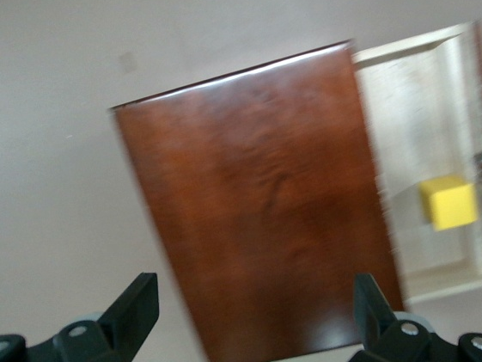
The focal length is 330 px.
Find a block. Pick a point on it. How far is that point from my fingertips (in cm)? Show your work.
Where the fingertips would meet: pixel (256, 285), depth: about 16.4 cm
Block: pixel (449, 203), depth: about 39.9 cm
Forward = object depth - fingertip depth = 39.9 - 16.4 = 23.5 cm
Right of the fingertips: about 21.8 cm
Down from the fingertips: about -0.9 cm
Total distance = sqrt(forward^2 + right^2 + down^2) = sqrt(23.5^2 + 21.8^2 + (-0.9)^2) = 32.1 cm
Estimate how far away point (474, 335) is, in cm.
10.0
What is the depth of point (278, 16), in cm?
51.0
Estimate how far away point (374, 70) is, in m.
0.418
